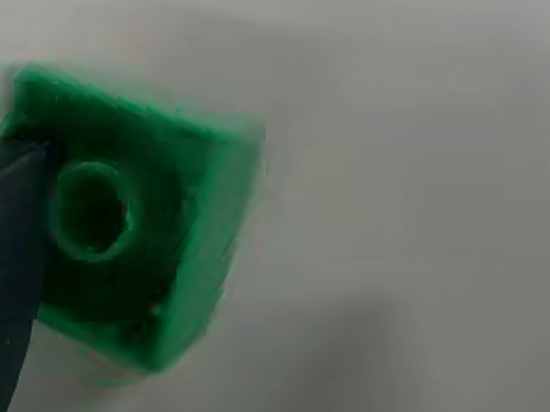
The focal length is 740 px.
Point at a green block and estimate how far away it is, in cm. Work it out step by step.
Pixel: (147, 203)
Opposite edges: (75, 339), (142, 99)
Span in pixels = √((142 - 75)² + (339 - 99)²) = 249 px
Actual span ≈ 3.1 cm
Distance from the camera = focal length · actual span / span in pixels = 740 · 3.1 / 249 = 9.2 cm
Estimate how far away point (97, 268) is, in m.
0.09
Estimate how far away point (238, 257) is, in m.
0.11
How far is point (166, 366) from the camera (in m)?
0.09
